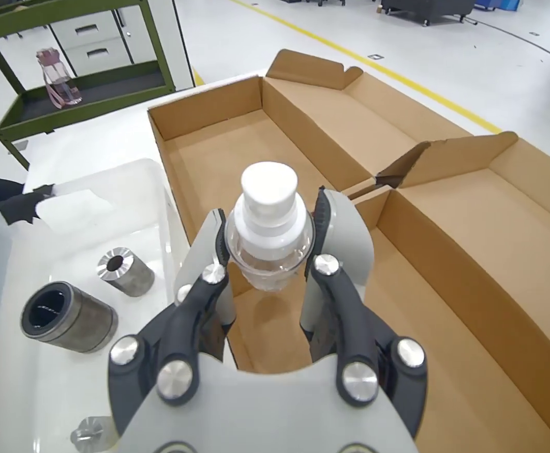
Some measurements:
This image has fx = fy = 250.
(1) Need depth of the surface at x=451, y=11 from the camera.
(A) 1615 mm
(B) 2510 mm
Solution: B
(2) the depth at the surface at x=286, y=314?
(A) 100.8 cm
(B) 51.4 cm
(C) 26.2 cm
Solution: C
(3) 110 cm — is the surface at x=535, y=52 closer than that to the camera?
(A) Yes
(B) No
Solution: B
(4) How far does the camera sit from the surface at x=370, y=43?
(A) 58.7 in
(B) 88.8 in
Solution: B
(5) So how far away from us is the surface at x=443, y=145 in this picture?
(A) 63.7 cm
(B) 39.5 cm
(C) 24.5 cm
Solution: C
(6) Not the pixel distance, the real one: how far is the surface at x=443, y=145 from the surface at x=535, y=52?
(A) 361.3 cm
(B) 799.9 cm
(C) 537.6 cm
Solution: A
